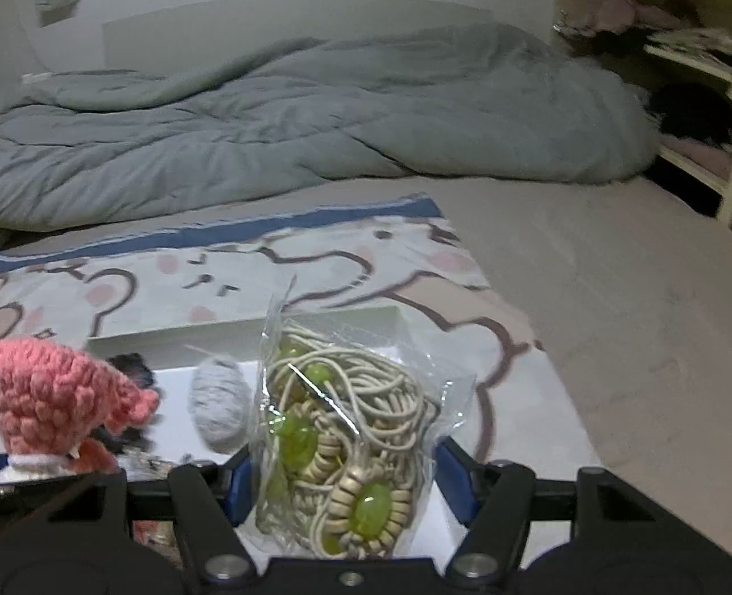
camera range to the white box at <392, 315> (metres): 0.393
camera range to pixel <655, 147> (metres): 0.828
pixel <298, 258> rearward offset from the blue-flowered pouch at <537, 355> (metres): Blue-flowered pouch not visible.
pixel <361, 485>–pixel <392, 83> distance (metres): 0.977
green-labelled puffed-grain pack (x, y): No green-labelled puffed-grain pack visible.
